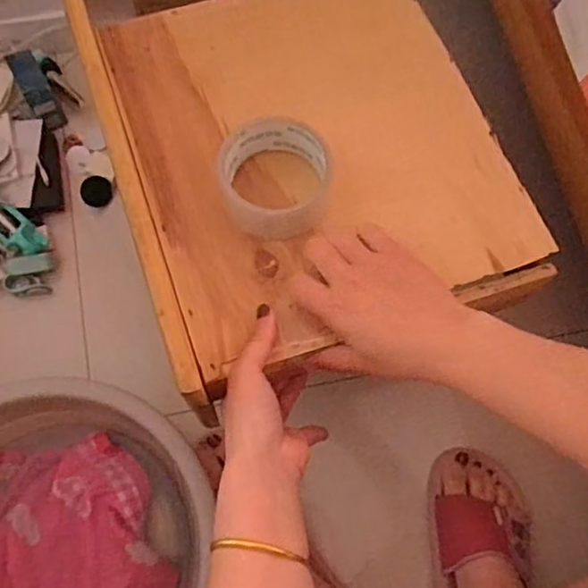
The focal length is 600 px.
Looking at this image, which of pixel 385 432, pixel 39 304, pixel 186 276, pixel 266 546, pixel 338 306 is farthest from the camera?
pixel 385 432

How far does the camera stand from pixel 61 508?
61.4 cm

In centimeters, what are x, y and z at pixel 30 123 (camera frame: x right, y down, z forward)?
(-32.9, -21.3, 75.5)

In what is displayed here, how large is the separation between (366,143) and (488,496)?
385mm

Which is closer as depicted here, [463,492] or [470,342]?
[470,342]

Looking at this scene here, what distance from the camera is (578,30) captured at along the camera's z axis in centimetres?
53.4

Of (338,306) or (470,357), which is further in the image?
(338,306)

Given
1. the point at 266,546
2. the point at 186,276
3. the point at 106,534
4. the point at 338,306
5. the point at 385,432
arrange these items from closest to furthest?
the point at 266,546 → the point at 338,306 → the point at 186,276 → the point at 106,534 → the point at 385,432

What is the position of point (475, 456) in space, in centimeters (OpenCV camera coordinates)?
(19.5, 17.4, 64.8)

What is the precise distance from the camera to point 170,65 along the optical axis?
54.6cm

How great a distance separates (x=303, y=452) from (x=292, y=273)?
0.140m

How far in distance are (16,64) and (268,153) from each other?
0.410m

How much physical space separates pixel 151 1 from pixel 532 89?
488 millimetres

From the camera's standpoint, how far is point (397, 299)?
0.410 m

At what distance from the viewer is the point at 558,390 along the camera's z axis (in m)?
0.330

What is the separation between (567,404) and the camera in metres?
0.325

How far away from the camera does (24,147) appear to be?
740mm

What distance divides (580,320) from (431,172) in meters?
0.235

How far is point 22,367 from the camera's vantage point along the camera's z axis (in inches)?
27.28

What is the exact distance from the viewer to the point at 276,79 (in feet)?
1.764

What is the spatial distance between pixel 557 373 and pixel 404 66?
323mm

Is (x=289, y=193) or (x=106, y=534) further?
(x=106, y=534)

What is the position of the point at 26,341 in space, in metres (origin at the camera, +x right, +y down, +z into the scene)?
(-0.311, 0.056, 0.704)
